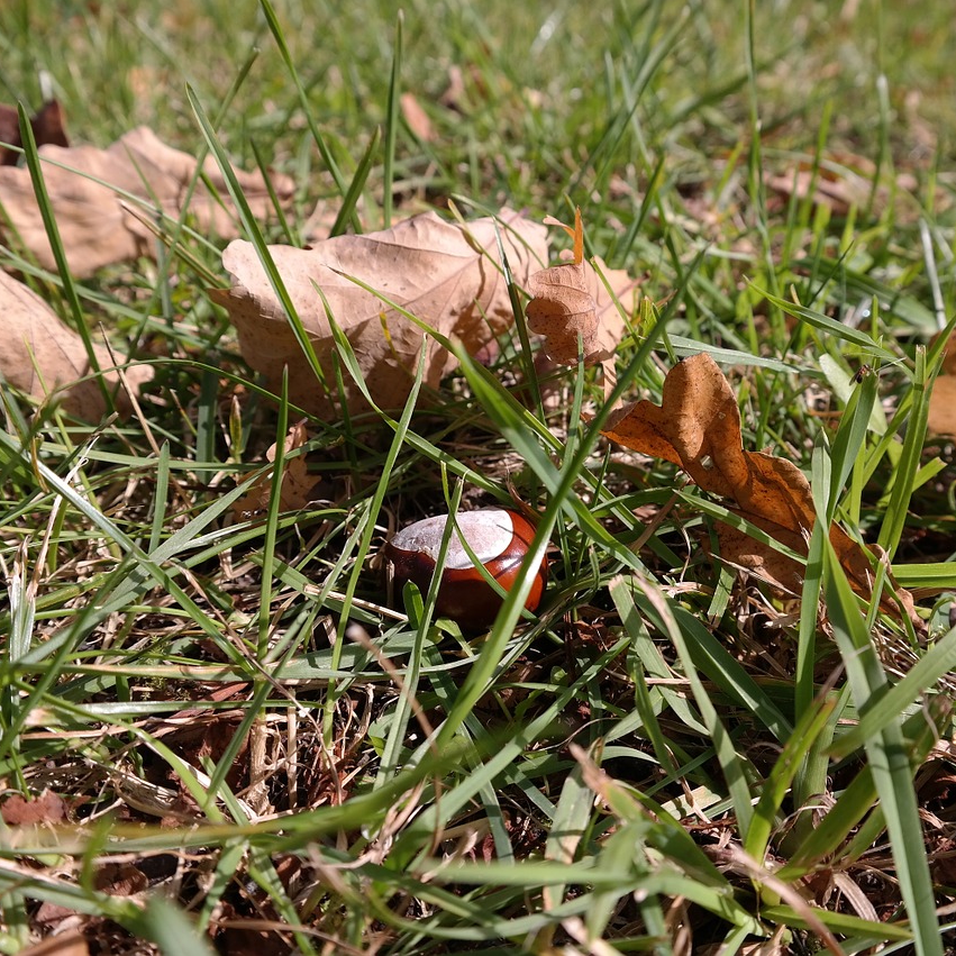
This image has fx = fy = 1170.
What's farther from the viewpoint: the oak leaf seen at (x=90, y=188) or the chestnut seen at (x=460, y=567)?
the oak leaf
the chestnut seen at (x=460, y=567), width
around 3.2 cm
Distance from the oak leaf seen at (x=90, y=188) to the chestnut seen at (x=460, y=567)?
around 16.2 cm
